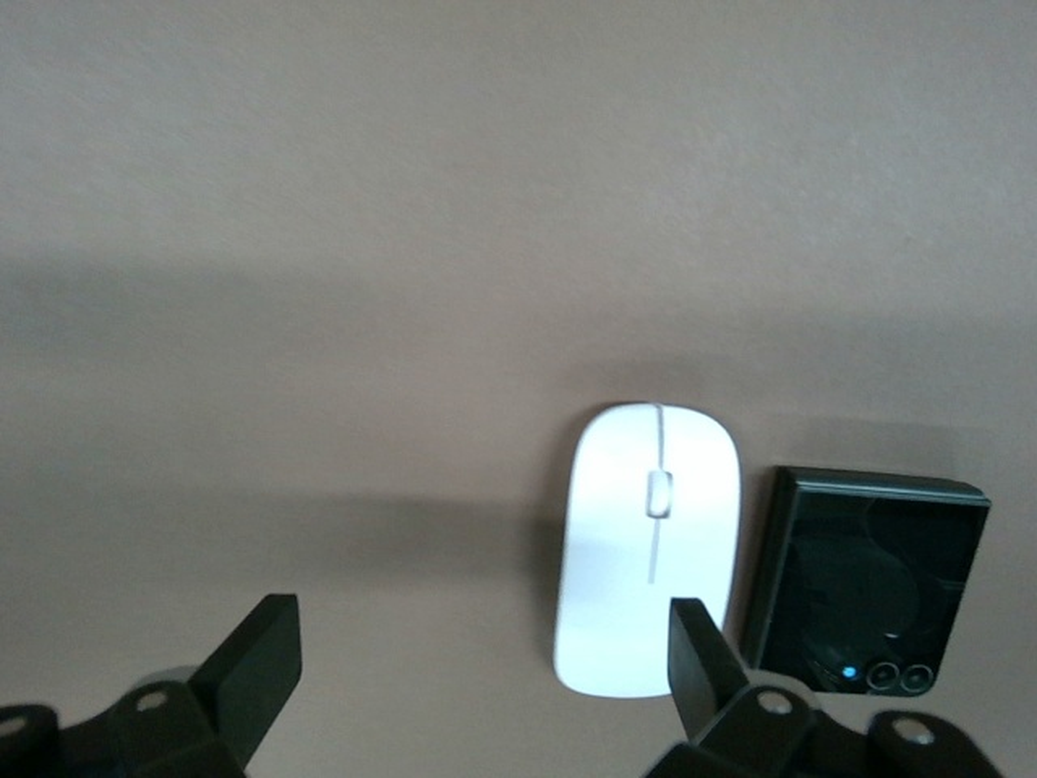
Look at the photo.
### How about the white mouse, does it exceed 30 mm across?
yes

### Kindly provide the distance between the black phone at pixel (862, 577) and the white mouse at pixel (648, 543). Give it in mm. Digits only.
85

### Camera distance of the black phone, in mm? Digits only.
224

